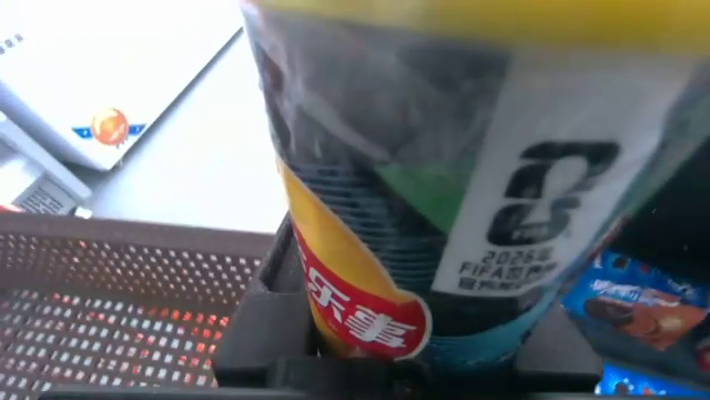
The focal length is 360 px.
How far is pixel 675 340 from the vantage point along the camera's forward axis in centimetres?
46.7

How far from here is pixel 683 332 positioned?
45.6 centimetres

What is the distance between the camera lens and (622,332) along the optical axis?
492 mm

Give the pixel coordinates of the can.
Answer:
(445, 200)
